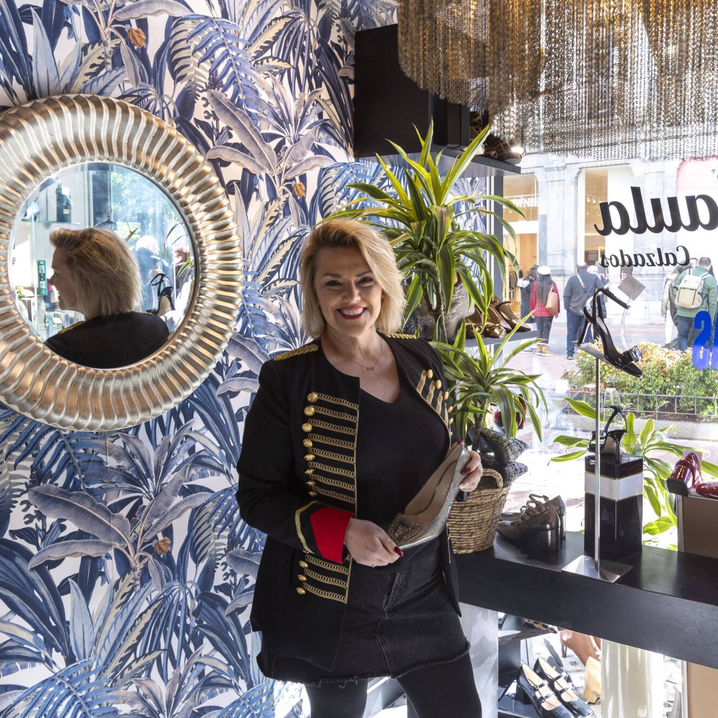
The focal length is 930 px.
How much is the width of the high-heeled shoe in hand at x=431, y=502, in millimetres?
66 millimetres
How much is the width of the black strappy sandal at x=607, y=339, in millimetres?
90 millimetres
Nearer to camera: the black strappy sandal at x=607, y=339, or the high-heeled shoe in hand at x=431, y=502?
The high-heeled shoe in hand
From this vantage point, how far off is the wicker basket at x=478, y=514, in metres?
2.178 metres
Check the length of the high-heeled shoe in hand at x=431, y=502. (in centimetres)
20.9 centimetres
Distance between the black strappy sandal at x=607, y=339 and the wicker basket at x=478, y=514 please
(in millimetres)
512 millimetres
